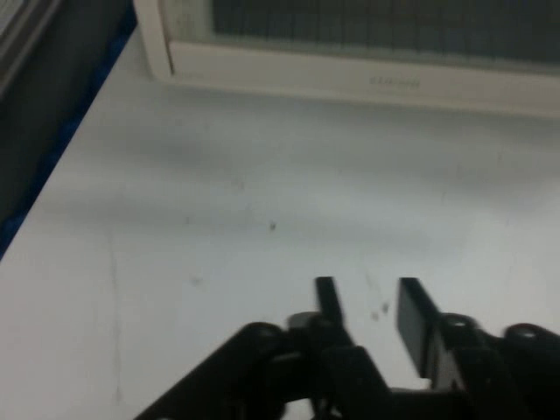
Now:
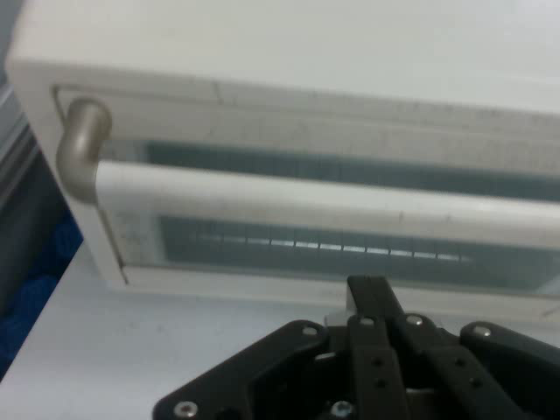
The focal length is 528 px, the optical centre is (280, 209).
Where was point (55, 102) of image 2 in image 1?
out of view
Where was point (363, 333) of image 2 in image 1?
on the gripper
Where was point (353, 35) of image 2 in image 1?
out of view
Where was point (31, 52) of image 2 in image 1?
out of view
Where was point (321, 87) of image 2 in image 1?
out of view
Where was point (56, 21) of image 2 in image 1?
out of view
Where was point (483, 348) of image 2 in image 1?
on the gripper
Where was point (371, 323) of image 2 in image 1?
on the gripper
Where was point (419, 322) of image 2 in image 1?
on the gripper
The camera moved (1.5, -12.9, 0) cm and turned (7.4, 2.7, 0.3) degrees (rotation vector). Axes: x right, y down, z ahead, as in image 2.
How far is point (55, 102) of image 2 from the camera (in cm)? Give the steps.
Match in image 1: out of view, so can't triangulate
Depth ≈ 26.5 cm
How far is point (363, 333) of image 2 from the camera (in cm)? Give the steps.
Match in image 1: it moves with the camera, so can't triangulate
Depth ≈ 12.9 cm
